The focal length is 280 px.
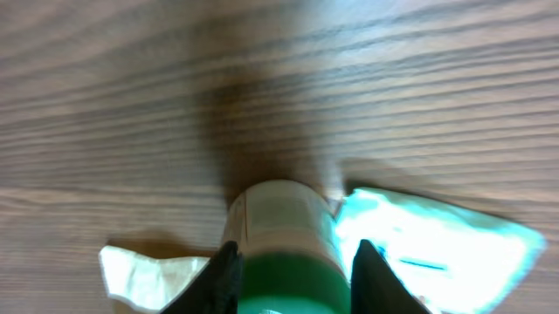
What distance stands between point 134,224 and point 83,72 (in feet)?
0.326

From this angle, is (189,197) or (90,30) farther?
(189,197)

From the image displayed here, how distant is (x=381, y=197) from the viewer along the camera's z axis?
0.167 metres

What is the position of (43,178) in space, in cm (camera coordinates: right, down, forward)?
(-14.7, 1.3, 17.4)

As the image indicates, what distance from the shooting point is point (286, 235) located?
5.22 inches

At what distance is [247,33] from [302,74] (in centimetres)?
3.3

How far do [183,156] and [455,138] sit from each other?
15.5 centimetres

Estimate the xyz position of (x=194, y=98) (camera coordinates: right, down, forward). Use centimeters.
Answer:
(-4.5, -3.2, 15.0)

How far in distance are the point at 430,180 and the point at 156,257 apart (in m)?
0.191

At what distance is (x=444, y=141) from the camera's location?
0.523 feet

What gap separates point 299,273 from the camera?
11.3cm

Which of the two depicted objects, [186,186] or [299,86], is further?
[186,186]

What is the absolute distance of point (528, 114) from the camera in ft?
0.497

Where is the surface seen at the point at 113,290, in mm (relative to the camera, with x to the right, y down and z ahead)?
(-121, 97, 205)

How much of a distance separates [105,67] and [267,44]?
0.084 m

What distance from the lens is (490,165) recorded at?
166mm

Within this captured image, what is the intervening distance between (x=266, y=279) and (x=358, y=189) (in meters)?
0.087

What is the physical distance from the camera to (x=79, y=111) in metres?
0.154

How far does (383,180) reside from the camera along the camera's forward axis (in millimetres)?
171

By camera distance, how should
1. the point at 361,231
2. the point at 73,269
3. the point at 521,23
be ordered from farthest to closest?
the point at 73,269 > the point at 361,231 > the point at 521,23

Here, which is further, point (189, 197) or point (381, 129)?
point (189, 197)

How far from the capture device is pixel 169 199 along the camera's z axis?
7.07 inches

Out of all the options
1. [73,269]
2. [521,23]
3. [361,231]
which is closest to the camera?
[521,23]
